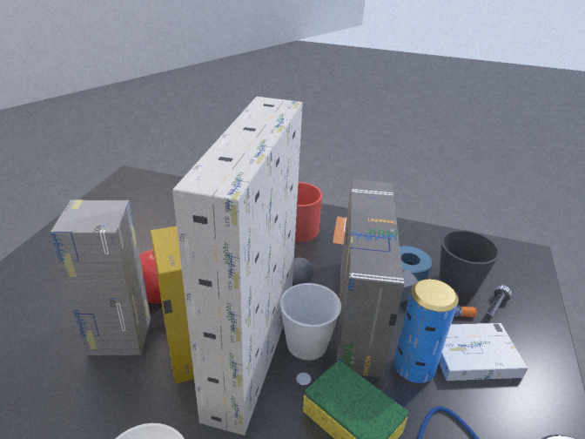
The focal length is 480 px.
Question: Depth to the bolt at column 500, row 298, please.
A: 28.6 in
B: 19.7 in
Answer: A

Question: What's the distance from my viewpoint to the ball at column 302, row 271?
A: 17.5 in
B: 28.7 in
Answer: B

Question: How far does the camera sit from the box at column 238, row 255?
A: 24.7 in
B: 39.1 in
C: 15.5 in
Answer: C

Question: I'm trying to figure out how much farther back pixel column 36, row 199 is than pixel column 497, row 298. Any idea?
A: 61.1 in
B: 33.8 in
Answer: A

